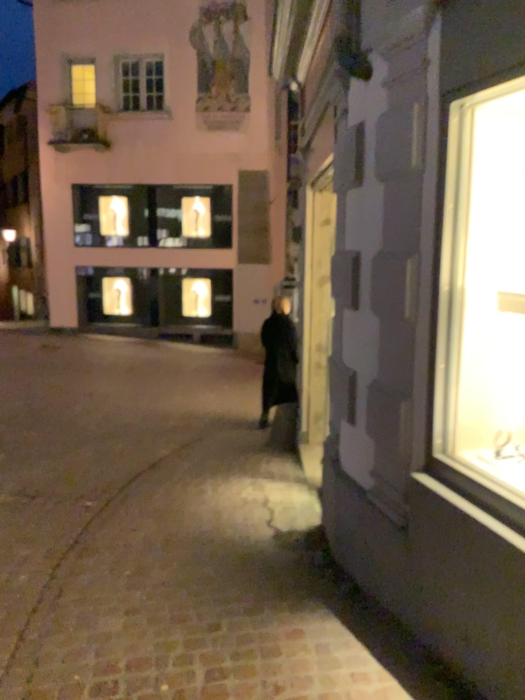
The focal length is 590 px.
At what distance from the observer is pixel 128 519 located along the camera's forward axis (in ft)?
11.9

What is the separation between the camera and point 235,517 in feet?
12.1

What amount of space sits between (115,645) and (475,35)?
8.11 ft

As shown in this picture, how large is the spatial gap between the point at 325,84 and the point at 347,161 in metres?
1.14

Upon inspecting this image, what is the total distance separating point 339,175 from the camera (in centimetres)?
267

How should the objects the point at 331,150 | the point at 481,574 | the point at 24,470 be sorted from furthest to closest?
1. the point at 24,470
2. the point at 331,150
3. the point at 481,574

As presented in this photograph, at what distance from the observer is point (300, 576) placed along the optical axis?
110 inches

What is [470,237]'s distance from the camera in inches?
85.5

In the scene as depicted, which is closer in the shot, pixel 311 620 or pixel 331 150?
pixel 311 620

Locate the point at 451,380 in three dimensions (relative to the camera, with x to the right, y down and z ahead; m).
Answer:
(0.71, 0.14, 2.18)

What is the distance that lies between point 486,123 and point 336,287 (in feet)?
3.20

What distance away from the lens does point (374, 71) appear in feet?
7.89

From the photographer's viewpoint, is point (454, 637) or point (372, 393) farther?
point (372, 393)

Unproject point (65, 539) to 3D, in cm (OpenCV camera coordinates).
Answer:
(-110, 111, 331)

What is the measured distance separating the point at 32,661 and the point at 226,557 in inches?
43.2

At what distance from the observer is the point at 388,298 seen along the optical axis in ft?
7.78

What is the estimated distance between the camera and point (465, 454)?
7.40 ft

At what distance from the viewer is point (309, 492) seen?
169 inches

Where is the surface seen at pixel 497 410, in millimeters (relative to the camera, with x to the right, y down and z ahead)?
(916, 263, 2275)

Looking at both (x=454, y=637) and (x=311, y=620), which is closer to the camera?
(x=454, y=637)

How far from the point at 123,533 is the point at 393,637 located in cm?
174

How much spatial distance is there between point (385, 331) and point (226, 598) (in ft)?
4.46

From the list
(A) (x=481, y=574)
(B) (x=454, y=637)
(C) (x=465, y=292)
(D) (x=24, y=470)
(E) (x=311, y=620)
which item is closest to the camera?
(A) (x=481, y=574)
